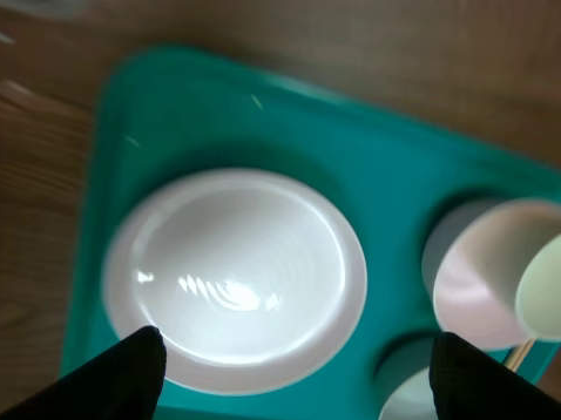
<question>Quick check: width of the white bowl at (236, 264) in cm? Return JSON.</question>
<answer>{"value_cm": 18.7}</answer>
<question>Looking at this photo, what's the depth of the white bowl at (236, 264) in cm? Return JSON.</question>
<answer>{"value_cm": 28.3}</answer>
